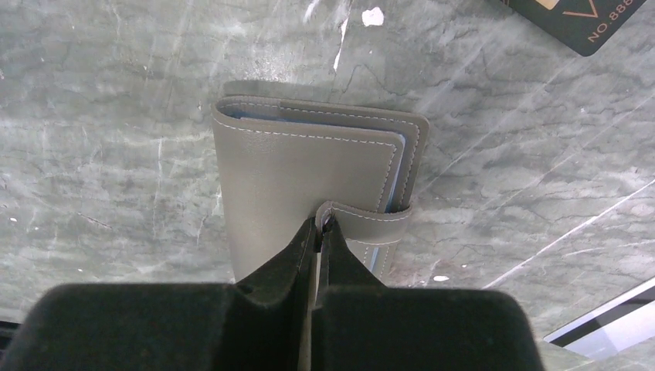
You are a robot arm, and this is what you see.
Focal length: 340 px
(1) Point to the card holder, then give the depth in centimeters.
Solution: (310, 170), 13.7 cm
(2) How far is the black card from me, looking through this camera in centimeters?
Solution: About 10.0 cm.
